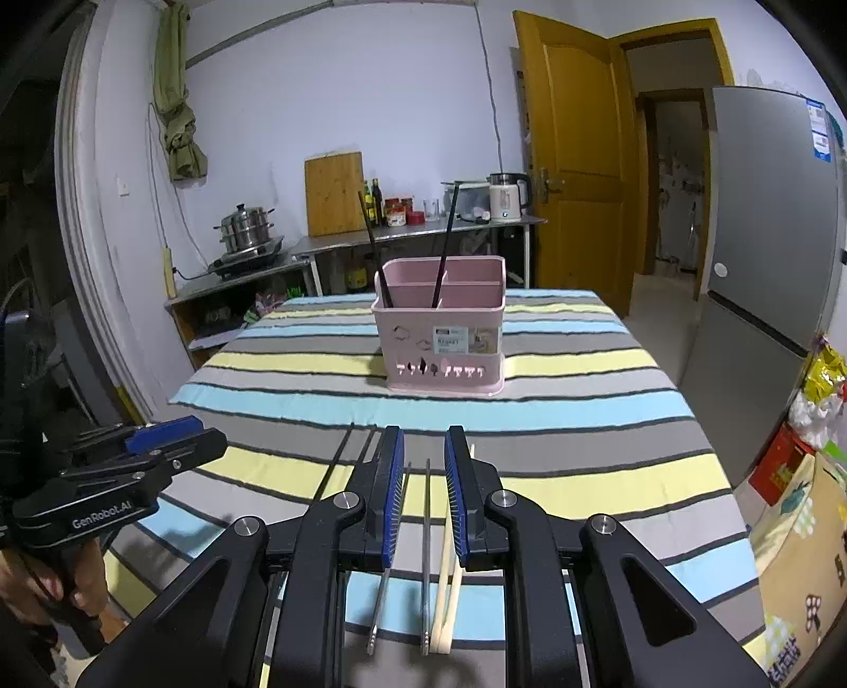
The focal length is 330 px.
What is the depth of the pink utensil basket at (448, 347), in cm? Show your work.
Physical size ≈ 13.7 cm
Edges: (376, 324), (501, 326)
Size in pixels = sqrt((501 - 376)^2 + (326 - 324)^2) = 125 px
Distance = focal length * physical size / size in pixels = 330 * 13.7 / 125 = 36.2 cm
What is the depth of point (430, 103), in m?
1.402
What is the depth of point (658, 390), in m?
0.314
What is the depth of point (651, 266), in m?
2.729
